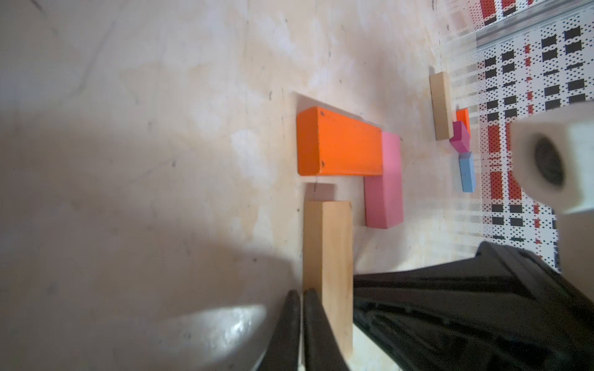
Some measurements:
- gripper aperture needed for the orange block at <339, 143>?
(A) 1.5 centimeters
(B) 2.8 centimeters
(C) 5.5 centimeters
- (B)
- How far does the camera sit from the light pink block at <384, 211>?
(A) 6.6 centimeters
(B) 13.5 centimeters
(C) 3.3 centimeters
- (B)
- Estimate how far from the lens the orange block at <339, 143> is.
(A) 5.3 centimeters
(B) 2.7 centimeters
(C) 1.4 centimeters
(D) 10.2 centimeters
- (D)
